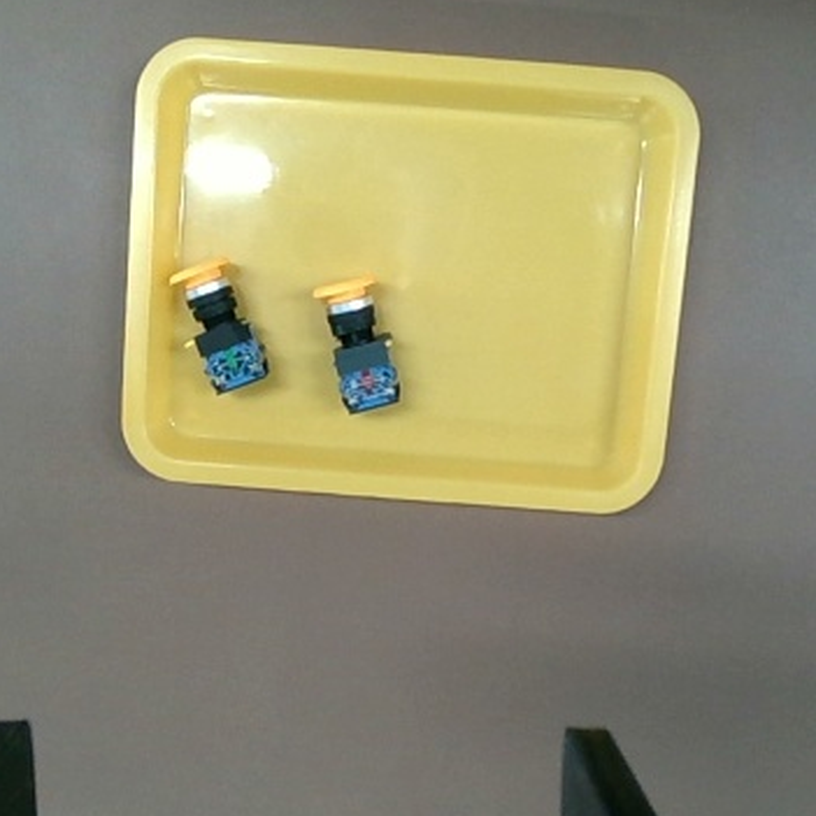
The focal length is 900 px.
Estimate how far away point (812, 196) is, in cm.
55.8
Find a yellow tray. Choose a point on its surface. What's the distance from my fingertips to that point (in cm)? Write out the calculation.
Where the fingertips would meet: at (307, 747), depth ≈ 16.4 cm
Yellow tray: at (512, 196), depth ≈ 56.2 cm
Forward = object depth - fingertip depth = 56.2 - 16.4 = 39.8 cm
Right of the fingertips ≈ 10.2 cm
Down from the fingertips ≈ -19.9 cm
Straight-line distance = sqrt(forward^2 + right^2 + down^2) = sqrt(39.8^2 + 10.2^2 + (-19.9)^2) = 45.7 cm
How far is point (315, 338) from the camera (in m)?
0.574
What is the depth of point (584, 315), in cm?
57.0
